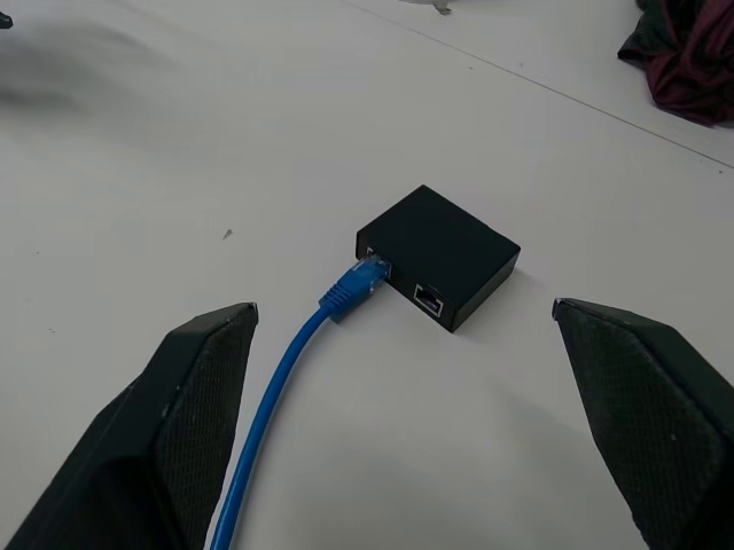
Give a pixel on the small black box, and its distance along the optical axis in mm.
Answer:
(436, 254), 181 mm

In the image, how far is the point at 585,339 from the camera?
9.1cm

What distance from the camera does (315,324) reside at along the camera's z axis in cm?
17.0

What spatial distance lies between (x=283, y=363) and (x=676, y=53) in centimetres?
28.3

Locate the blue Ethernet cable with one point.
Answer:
(278, 384)

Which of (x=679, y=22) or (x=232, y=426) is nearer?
(x=232, y=426)

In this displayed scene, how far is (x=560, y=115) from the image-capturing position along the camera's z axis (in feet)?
0.915

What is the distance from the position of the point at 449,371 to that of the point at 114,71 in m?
0.269

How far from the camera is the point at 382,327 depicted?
0.590 feet

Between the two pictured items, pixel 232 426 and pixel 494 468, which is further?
pixel 494 468

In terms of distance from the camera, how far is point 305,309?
18.1 centimetres

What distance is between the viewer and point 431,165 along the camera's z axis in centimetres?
24.0

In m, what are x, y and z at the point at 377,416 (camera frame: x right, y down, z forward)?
(0.006, 0.049, 0.156)

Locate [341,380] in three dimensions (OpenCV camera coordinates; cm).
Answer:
(-0.7, 3.8, 16.3)

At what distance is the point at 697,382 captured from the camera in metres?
0.064

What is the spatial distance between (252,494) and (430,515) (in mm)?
54

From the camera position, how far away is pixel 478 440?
0.150 metres

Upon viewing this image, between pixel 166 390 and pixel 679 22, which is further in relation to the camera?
pixel 679 22

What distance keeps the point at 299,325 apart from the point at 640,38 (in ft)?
0.971
